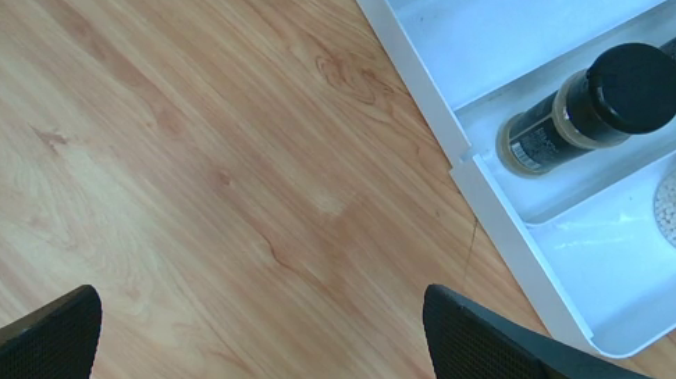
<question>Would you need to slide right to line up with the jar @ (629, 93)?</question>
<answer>yep</answer>
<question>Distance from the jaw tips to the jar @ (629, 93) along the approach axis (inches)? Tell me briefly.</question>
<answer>Along the tool axis, the jar @ (629, 93) sits beyond the tool tip by 4.4 inches.</answer>
